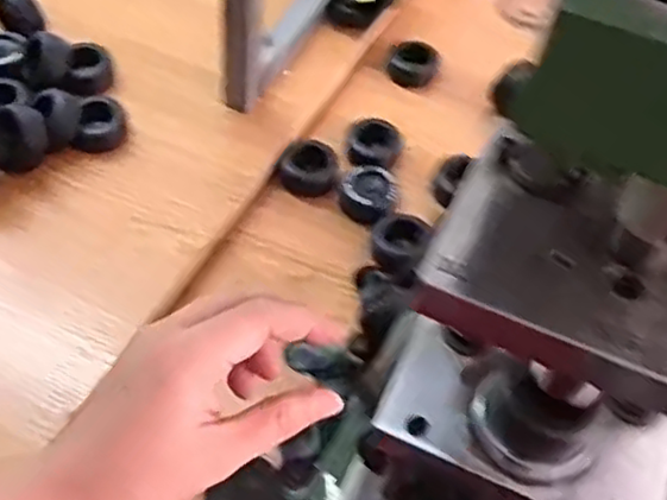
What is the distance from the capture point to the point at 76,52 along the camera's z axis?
66.9cm

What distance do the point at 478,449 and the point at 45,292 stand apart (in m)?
0.320

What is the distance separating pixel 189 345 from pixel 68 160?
353 millimetres

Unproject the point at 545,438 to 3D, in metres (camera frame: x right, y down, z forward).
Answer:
(0.096, 0.086, 0.351)

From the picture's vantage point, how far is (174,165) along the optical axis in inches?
24.78

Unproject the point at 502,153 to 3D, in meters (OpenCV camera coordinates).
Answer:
(0.068, -0.039, 0.318)

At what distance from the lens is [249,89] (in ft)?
2.166

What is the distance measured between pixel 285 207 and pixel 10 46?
0.281 m

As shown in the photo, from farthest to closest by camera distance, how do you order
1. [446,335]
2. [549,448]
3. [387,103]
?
1. [387,103]
2. [446,335]
3. [549,448]

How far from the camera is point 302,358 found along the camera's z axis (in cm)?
54.0

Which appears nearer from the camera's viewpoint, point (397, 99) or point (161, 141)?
point (161, 141)

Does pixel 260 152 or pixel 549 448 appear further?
pixel 260 152

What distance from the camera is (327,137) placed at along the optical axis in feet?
2.274

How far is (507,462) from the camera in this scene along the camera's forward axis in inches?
14.58

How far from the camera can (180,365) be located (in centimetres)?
30.6

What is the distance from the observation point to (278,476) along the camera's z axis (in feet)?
1.643

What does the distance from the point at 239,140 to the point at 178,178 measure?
2.51 inches

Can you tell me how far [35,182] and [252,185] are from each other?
168mm

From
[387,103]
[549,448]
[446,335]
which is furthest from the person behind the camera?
[387,103]

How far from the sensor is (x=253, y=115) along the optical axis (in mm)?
672

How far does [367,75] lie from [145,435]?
0.519 meters

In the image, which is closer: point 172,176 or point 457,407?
point 457,407

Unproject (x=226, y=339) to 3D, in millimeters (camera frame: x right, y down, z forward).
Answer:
(-44, 36, 315)
